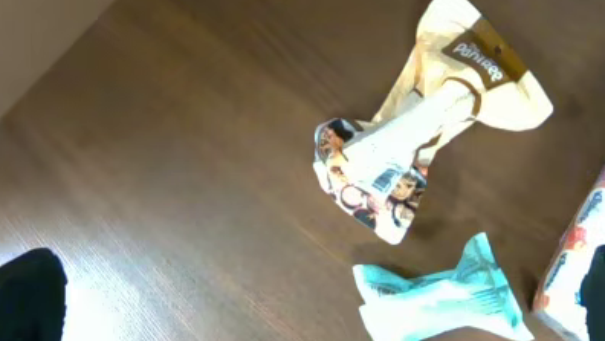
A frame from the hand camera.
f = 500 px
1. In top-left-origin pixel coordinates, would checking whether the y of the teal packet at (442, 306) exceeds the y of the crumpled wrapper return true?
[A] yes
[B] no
A
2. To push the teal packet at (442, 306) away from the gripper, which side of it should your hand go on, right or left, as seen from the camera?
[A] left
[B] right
A
